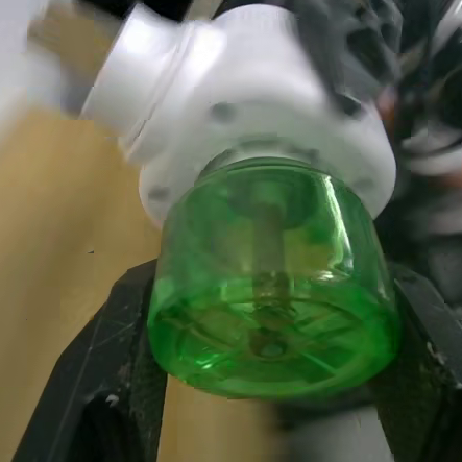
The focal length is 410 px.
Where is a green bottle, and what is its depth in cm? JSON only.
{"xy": [272, 299], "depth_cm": 6.0}
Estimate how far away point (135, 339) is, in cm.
6.4
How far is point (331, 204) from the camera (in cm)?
7.1
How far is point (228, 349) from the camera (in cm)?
6.9
